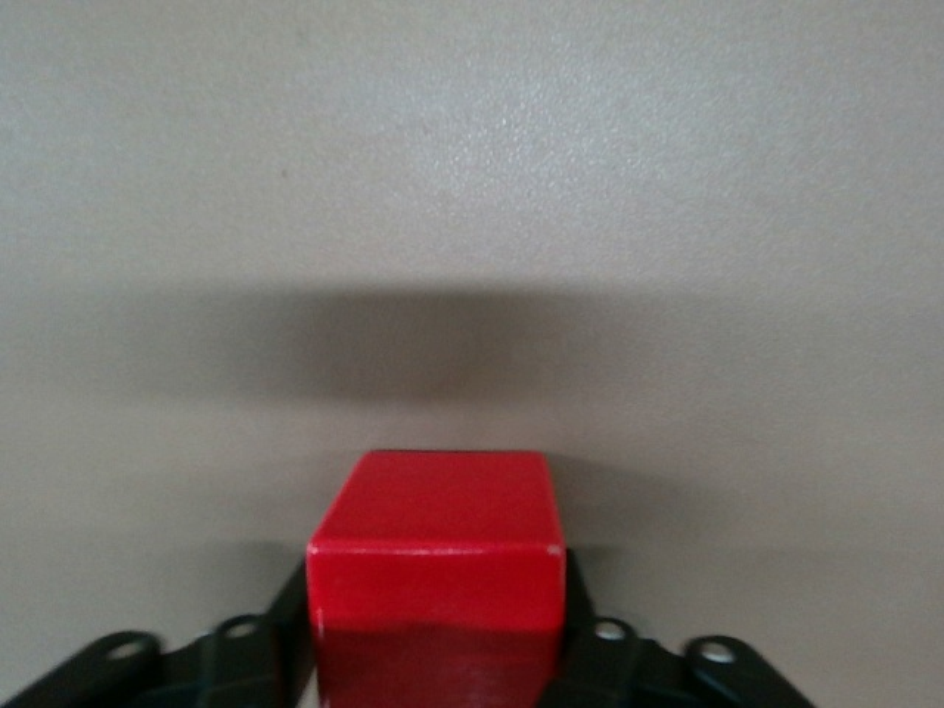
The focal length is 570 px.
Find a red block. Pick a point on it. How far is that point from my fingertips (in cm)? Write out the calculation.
Where the fingertips would meet: at (440, 576), depth ≈ 16.4 cm
Red block: at (437, 546), depth ≈ 11.1 cm
Ahead = object depth - fingertip depth = 11.1 - 16.4 = -5.3 cm
Right of the fingertips ≈ 0.3 cm
Down from the fingertips ≈ -2.6 cm
Straight-line distance = √(ahead² + right² + down²) = √((-5.3)² + 0.3² + (-2.6)²) = 5.9 cm
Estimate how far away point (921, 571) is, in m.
0.155
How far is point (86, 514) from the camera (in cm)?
15.8
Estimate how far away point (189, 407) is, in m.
0.150
